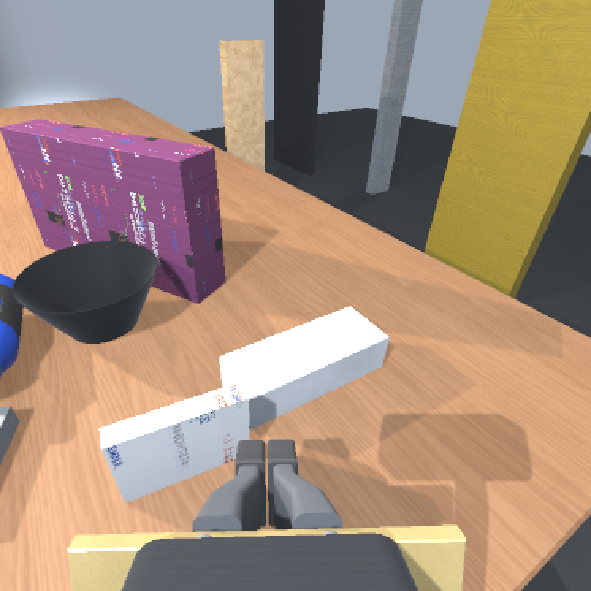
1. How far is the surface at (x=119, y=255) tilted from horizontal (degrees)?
64
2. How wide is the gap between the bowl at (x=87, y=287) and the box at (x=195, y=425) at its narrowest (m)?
0.103
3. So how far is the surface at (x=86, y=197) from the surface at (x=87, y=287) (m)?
0.084
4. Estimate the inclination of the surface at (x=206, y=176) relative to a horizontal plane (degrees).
90
